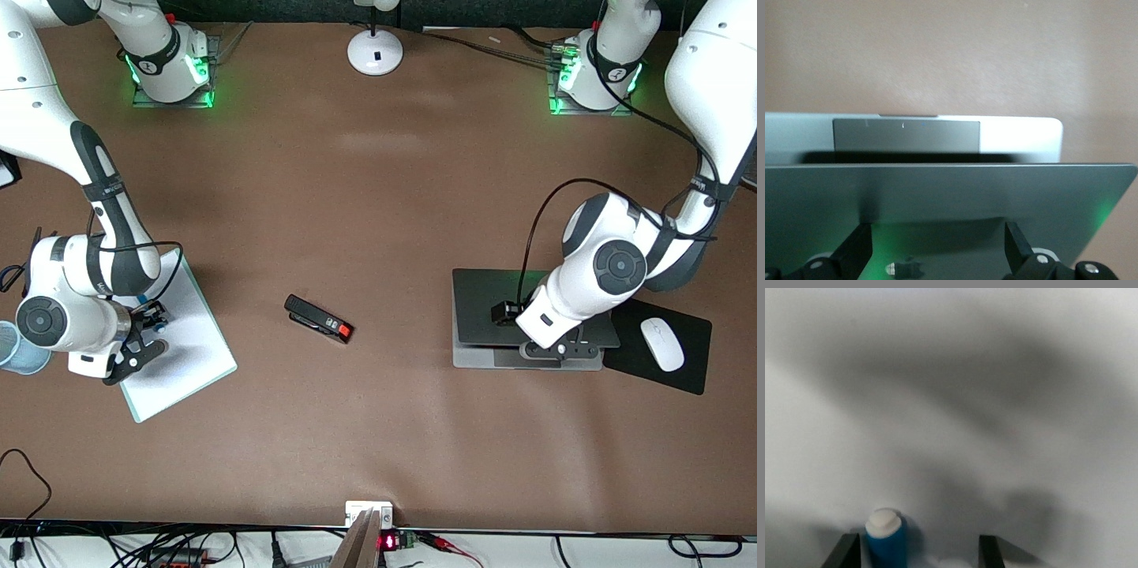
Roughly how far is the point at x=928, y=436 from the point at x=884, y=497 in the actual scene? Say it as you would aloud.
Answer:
four centimetres
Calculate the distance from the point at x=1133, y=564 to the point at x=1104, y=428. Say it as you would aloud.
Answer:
seven centimetres
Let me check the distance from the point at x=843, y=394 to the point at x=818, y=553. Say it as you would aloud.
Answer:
eight centimetres
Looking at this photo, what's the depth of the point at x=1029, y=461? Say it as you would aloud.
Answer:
fourteen centimetres
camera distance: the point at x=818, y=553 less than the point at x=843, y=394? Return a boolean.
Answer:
false
